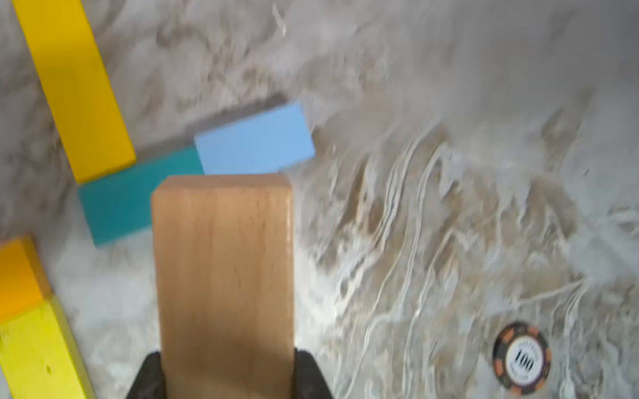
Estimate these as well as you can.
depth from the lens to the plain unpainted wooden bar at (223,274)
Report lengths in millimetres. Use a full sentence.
Measured from the camera, the plain unpainted wooden bar at (223,274) is 78 mm away.
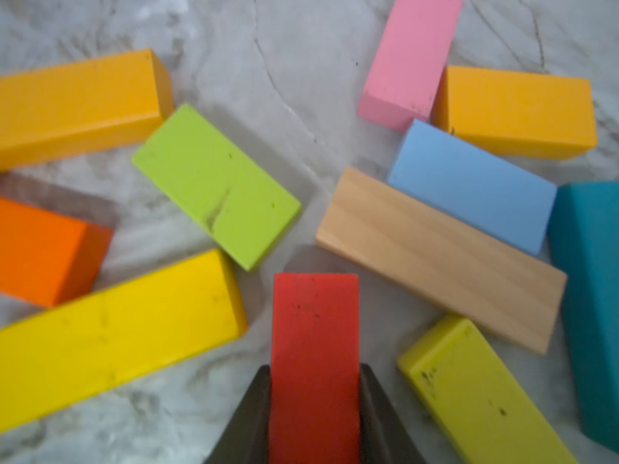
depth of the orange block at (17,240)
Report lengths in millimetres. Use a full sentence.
Measured from the camera, the orange block at (17,240) is 93 mm away.
